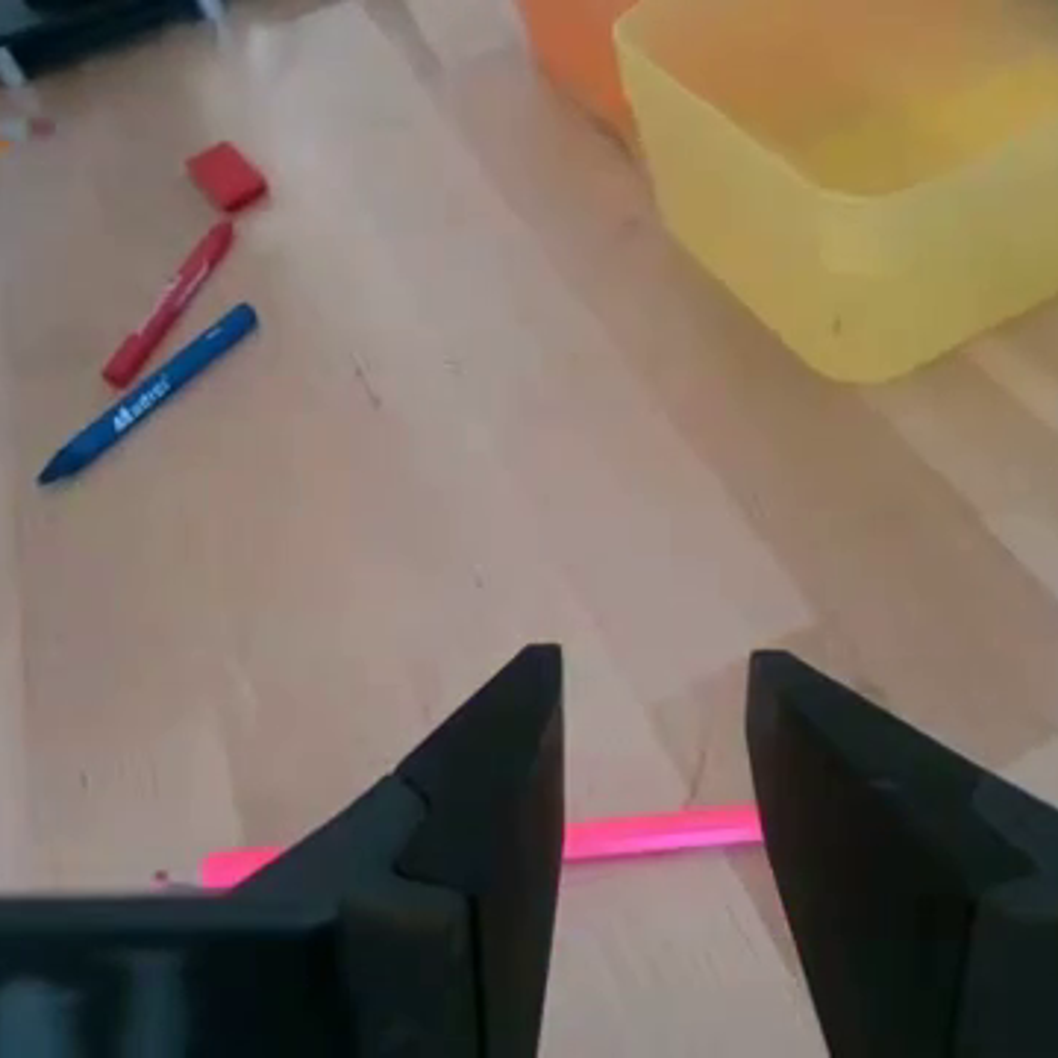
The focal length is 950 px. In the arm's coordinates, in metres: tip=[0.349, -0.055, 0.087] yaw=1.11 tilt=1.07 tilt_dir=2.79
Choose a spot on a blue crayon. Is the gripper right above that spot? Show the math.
Blue crayon: pixel (148, 395)
Spot straight below the gripper: (733, 940)
Error right in the image ≈ -0.169 m
Error up in the image ≈ 0.172 m
Image right, in the arm's axes = (cos(yaw), sin(yaw)) = (cos(1.11), sin(1.11)) = (0.445, 0.896)
Image up, in the arm's axes = (-sin(yaw), cos(yaw)) = (-0.896, 0.445)
Move = error right · image right + error up · image up = -0.169 · (0.445, 0.896) + 0.172 · (-0.896, 0.445) = (-0.229, -0.075) m
New position = tip + move = (0.349, -0.055) + (-0.229, -0.075) = (0.120, -0.130) m
Length of the move = √((-0.229)² + (-0.075)²) = 0.241 m
Lined up (within 0.02 m)? 0.241 ≥ 0.02, so no
